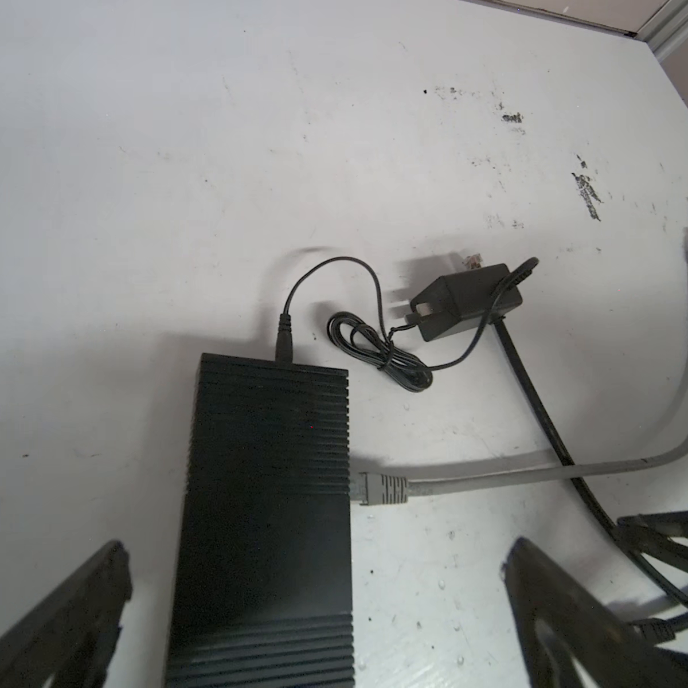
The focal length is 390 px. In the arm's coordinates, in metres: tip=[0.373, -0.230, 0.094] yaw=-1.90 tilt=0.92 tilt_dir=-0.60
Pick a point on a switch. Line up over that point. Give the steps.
Switch: at (268, 506)
Spot straight below the gripper: (260, 545)
Error right in the picture ≈ 0.002 m
Error up in the picture ≈ 0.012 m
Picture right, in the arm's axes = (cos(yaw), sin(yaw)) = (cos(-1.90), sin(-1.90)) = (-0.323, -0.946)
Picture up, in the arm's axes = (-sin(yaw), cos(yaw)) = (0.946, -0.323)
Move = error right × picture right + error up × picture up = 0.002 × (-0.323, -0.946) + 0.012 × (0.946, -0.323) = (0.011, -0.006) m
New position = tip + move = (0.373, -0.230) + (0.011, -0.006) = (0.384, -0.236) m
Distance to move = √(0.011² + (-0.006)²) = 0.013 m
Lined up before the move (within 0.02 m)? 0.013 < 0.02, so yes
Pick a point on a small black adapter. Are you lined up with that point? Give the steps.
Small black adapter: at (467, 301)
Spot straight below the gripper: (260, 545)
Error right in the picture ≈ 0.102 m
Error up in the picture ≈ 0.106 m
Picture right, in the arm's axes = (cos(yaw), sin(yaw)) = (cos(-1.90), sin(-1.90)) = (-0.323, -0.946)
Picture up, in the arm's axes = (-sin(yaw), cos(yaw)) = (0.946, -0.323)
Move = error right × picture right + error up × picture up = 0.102 × (-0.323, -0.946) + 0.106 × (0.946, -0.323) = (0.067, -0.131) m
New position = tip + move = (0.373, -0.230) + (0.067, -0.131) = (0.440, -0.361) m
Distance to move = √(0.067² + (-0.131)²) = 0.147 m
Lined up (within 0.02 m)? 0.147 ≥ 0.02, so no
